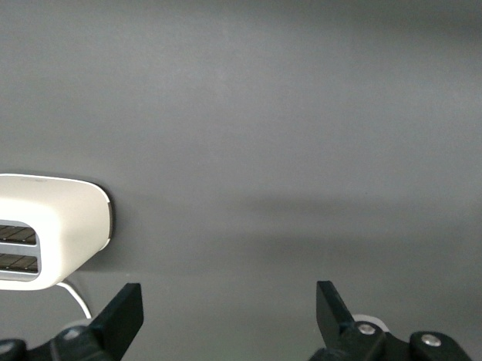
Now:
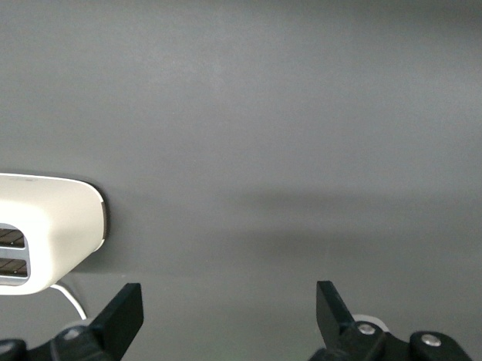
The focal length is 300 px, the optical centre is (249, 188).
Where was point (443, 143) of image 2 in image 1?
[437, 149]
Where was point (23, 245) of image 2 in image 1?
[35, 242]
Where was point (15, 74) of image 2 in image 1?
[27, 79]
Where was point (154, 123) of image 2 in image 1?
[160, 126]
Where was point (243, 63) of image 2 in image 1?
[246, 70]
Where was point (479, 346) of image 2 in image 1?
[473, 347]
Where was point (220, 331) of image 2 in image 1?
[221, 330]
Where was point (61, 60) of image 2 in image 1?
[71, 66]
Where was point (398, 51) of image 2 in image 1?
[394, 60]
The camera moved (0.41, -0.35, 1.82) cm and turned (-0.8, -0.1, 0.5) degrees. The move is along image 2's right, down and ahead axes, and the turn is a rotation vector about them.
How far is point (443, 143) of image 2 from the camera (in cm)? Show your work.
Same point in image 1: (437, 149)
Lens distortion: small
With the camera's turn undone = (437, 149) rotated by (0.8, 0.1, -0.5) degrees = (438, 143)
Shift in x = 438 - 443 = -5 px, too small to triangulate
Estimated depth ≈ 50.5 cm
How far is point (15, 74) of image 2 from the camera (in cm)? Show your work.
Same point in image 1: (27, 79)
Lens distortion: small
With the camera's turn undone = (27, 79) rotated by (0.8, 0.1, -0.5) degrees = (26, 76)
Shift in x = 26 - 15 = 11 px
Pixels from centre = 26 - 249 = -223 px
Depth = (focal length × move right - pixels from centre × move ahead) / shift = (300 × 0.41 - (-223) × 1.82) / 11 = (123 - (-405.86)) / 11 = 528.86 / 11 = 48.1 cm
